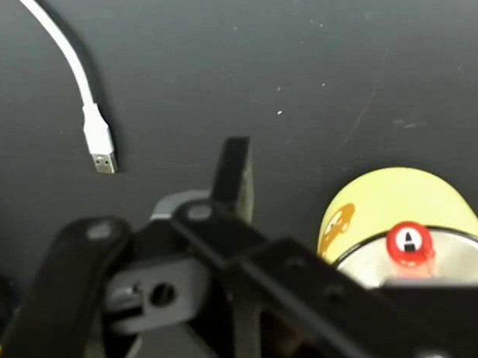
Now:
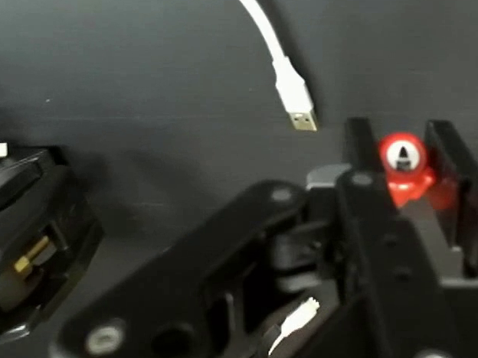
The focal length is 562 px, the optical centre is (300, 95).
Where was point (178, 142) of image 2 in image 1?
out of view
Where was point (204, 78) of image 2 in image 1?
[20, 117]
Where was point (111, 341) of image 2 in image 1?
on the gripper
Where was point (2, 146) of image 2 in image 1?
out of view
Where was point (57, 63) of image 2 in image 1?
out of view
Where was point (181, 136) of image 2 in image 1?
out of view
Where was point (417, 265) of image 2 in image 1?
on the gripper
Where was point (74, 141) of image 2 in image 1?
out of view
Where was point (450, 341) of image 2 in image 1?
on the gripper
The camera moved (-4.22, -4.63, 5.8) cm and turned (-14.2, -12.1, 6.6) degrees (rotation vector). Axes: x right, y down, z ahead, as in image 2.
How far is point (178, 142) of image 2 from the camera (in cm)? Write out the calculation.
Same point in image 1: out of view, so can't triangulate
Estimated depth ≈ 30.0 cm
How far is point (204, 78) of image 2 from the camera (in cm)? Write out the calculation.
Same point in image 1: (20, 117)
Lens distortion: small
Without the rotation = (20, 117) rotated by (14.2, 12.1, -6.6) degrees = (150, 3)
Shift in y = 3 - 78 = -75 px
Pixels from centre = 3 - 95 = -92 px
Depth = (focal length · move down - pixels from centre · move ahead) / shift = (562 · (-4.63) - (-92) · 5.8) / (-75) = (-2602.06 - (-533.6)) / (-75) = -2068.46 / (-75) = 27.6 cm
